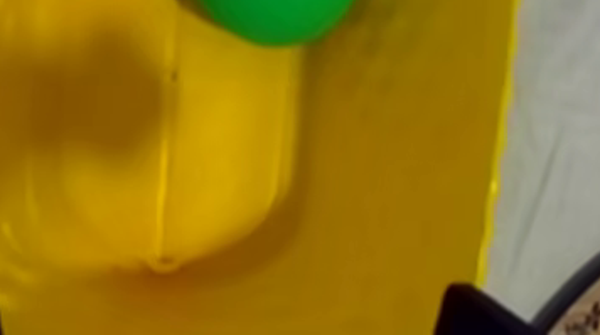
between point (432, 108) and point (78, 199) which is further from camera
Use a full sentence.
Between point (78, 199) and point (432, 108), the one that lies farther from the camera is point (78, 199).
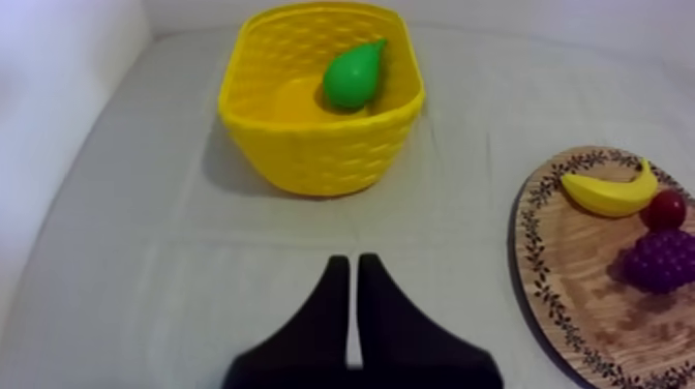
between the yellow basket seen at (309, 155) and the green pear seen at (353, 76) which is further from camera
Use a full sentence.
Between the green pear seen at (353, 76) and the yellow basket seen at (309, 155), the one that lies farther from the camera is the green pear.
